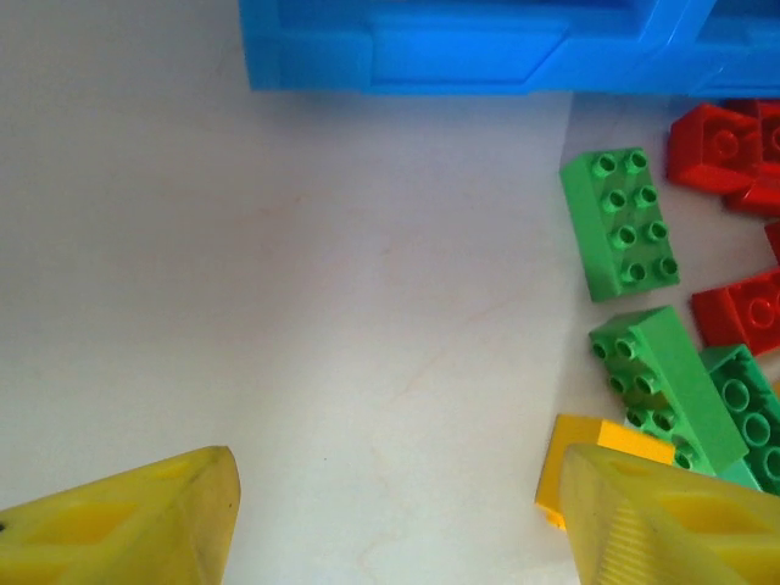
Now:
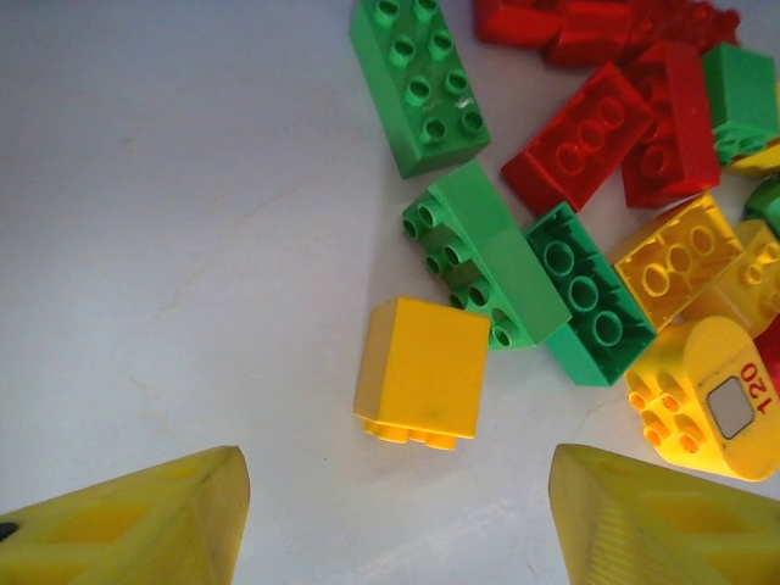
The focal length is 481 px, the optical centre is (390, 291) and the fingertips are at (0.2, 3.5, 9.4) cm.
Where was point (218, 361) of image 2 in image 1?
[435, 442]
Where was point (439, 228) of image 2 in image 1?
[635, 360]
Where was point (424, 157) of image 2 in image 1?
[623, 293]
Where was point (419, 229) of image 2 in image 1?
[609, 354]
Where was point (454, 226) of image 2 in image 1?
[650, 362]
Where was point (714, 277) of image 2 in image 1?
out of view
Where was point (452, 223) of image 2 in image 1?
[649, 360]
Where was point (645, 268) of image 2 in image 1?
out of view
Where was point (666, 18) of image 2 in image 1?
out of view
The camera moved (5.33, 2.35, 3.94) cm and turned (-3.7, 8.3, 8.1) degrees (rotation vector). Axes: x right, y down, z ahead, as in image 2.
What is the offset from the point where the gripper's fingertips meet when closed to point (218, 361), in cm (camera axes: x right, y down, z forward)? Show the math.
Same point in image 1: (435, 442)
Lens distortion: small
Without the rotation = (435, 442) rotated by (3.7, -8.3, -8.1) degrees = (383, 405)
Parallax in x = 383 − 218 = 165 px
Pixels from centre = 383 − 390 = -7 px
Depth = (focal length × move right − pixels from centre × move ahead) / parallax = (481 × 5.33 − (-7) × 3.94) / 165 = (2563.73 − (-27.58)) / 165 = 2591.31 / 165 = 15.7 cm
Right of the camera = (x − centre x) × depth / focal length = (218 − 390) × 15.7 / 481 = -5.6 cm
Down from the camera = (y − centre y) × depth / focal length = (361 − 291) × 15.7 / 481 = 2.3 cm
From the fingertips = (right, down, depth) − fingertips = (-5.6, 2.3, 15.7) − (0.2, 3.5, 9.4) = (-5.8, -1.2, 6.3) cm
If I closed now, would that point be between the fingertips? no
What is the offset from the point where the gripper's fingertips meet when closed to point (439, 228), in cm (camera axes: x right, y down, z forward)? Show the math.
Same point in image 1: (635, 360)
Lens distortion: small
Without the rotation = (635, 360) rotated by (3.7, -8.3, -8.1) degrees = (557, 297)
Parallax in x = 557 − 439 = 118 px
Pixels from centre = 557 − 390 = 167 px
Depth = (focal length × move right − pixels from centre × move ahead) / parallax = (481 × 5.33 − 167 × 3.94) / 118 = (2563.73 − 657.98) / 118 = 1905.75 / 118 = 16.2 cm
Right of the camera = (x − centre x) × depth / focal length = (439 − 390) × 16.2 / 481 = 1.7 cm
Down from the camera = (y − centre y) × depth / focal length = (228 − 291) × 16.2 / 481 = -2.1 cm
From the fingertips = (right, down, depth) − fingertips = (1.7, -2.1, 16.2) − (0.2, 3.5, 9.4) = (1.5, -5.6, 6.8) cm
If I closed now, would that point be between the fingertips? no
